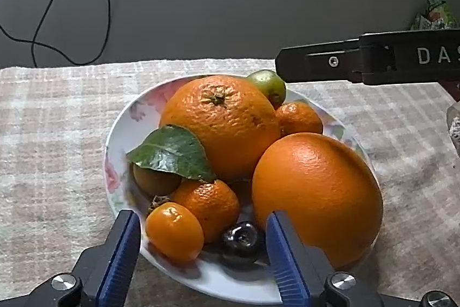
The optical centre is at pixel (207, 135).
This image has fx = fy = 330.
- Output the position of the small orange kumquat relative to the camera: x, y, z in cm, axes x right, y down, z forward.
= (-1.3, 4.4, 14.4)
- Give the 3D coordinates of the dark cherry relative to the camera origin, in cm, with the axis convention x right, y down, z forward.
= (1.9, 5.2, 15.9)
